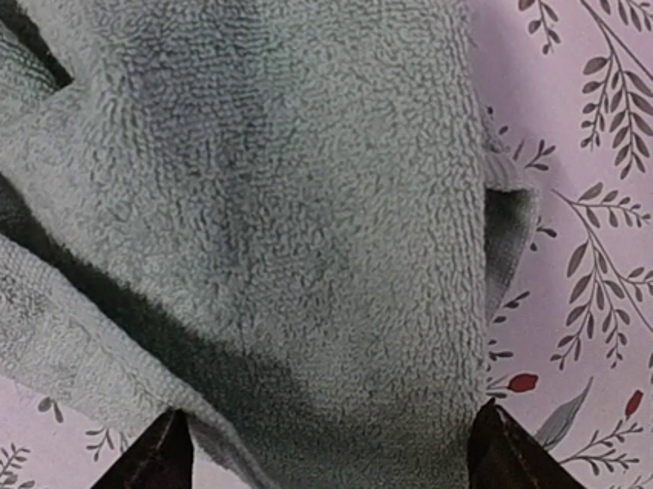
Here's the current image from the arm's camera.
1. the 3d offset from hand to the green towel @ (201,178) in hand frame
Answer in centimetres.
left 2.3; up 4.7; forward 1.8
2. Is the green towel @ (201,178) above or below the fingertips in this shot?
above
